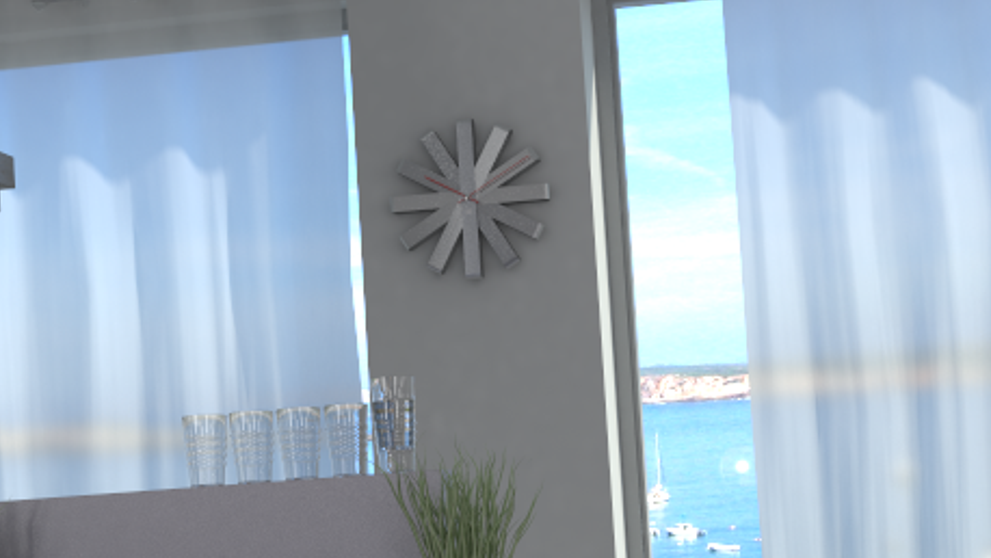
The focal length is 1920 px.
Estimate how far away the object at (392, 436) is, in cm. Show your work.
Opposite edges: (385, 400), (389, 472)
Real size ~ 11.8 cm
Size in the image = sqrt((389 - 385)**2 + (472 - 400)**2) = 72 px
Depth = focal length * real size / size in the image = 1920 * 11.8 / 72 = 314.7 cm
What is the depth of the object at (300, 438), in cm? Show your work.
Opposite edges: (298, 407), (297, 478)
Real size ~ 11.8 cm
Size in the image = sqrt((298 - 297)**2 + (478 - 407)**2) = 71 px
Depth = focal length * real size / size in the image = 1920 * 11.8 / 71 = 319.1 cm
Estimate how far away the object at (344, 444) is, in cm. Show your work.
Opposite edges: (343, 403), (350, 476)
Real size ~ 12.0 cm
Size in the image = sqrt((350 - 343)**2 + (476 - 403)**2) = 73 px
Depth = focal length * real size / size in the image = 1920 * 12.0 / 73 = 315.6 cm
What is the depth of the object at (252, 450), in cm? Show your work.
Opposite edges: (250, 411), (254, 482)
Real size ~ 11.8 cm
Size in the image = sqrt((254 - 250)**2 + (482 - 411)**2) = 71 px
Depth = focal length * real size / size in the image = 1920 * 11.8 / 71 = 319.1 cm
